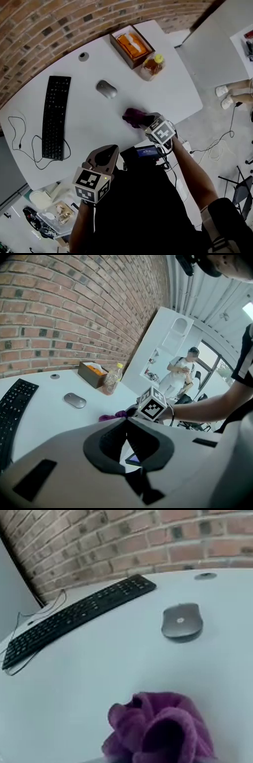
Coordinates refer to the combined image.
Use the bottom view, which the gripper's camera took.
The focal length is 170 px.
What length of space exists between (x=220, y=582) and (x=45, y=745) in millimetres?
446

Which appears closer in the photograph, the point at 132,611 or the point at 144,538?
the point at 132,611

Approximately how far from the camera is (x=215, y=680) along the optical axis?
0.164 m

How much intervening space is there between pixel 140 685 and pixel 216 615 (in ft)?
0.560

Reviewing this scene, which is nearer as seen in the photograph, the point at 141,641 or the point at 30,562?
the point at 141,641

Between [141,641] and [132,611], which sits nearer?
[141,641]

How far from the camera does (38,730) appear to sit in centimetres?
20.9

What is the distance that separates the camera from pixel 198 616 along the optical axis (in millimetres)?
237

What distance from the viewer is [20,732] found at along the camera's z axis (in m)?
0.220

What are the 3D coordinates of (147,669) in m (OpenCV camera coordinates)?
(0.026, 0.043, 0.219)

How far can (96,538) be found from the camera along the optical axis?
0.653 m

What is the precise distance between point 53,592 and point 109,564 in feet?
1.753

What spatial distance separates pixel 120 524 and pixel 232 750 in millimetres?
670

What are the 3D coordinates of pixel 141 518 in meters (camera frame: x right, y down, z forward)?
(0.034, -0.373, 0.512)

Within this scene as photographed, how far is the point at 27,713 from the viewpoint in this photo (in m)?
0.249

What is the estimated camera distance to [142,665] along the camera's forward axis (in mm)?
230

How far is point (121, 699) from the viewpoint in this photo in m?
0.195
